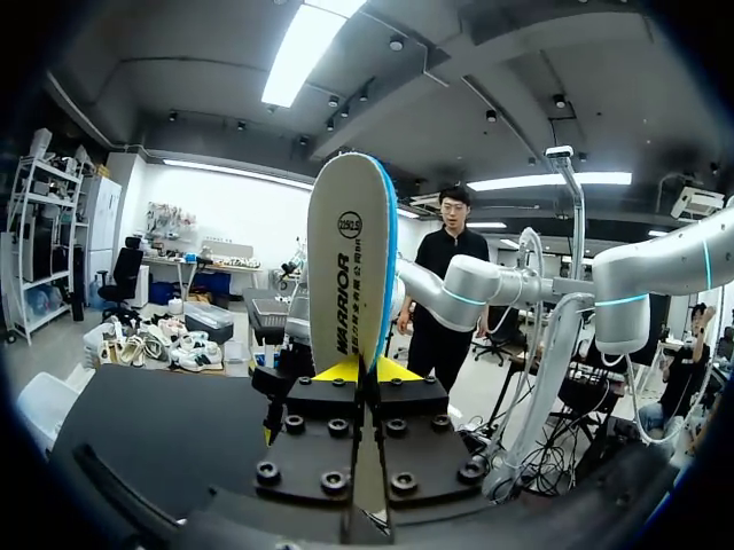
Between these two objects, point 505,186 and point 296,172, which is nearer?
point 505,186

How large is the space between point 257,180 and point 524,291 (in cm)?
510.6

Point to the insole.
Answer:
(350, 269)

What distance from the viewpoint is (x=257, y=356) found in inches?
81.54

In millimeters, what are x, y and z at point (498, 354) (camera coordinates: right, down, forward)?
(1996, 1321, 3209)

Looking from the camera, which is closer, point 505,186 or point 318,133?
point 505,186

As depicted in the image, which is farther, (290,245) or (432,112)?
(290,245)

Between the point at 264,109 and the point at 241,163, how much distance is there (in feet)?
3.91

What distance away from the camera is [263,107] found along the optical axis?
9.889 feet

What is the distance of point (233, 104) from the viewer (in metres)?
2.81

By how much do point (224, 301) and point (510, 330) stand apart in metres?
4.85

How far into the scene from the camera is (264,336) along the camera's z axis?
124.5cm

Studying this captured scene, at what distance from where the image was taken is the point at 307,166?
4.44 m

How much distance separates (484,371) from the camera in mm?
2687

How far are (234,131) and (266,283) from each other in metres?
3.15

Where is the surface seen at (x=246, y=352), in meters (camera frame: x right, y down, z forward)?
(-1.213, 0.817, 2.070)

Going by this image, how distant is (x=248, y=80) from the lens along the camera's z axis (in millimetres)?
2267

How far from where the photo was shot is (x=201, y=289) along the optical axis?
3.61m
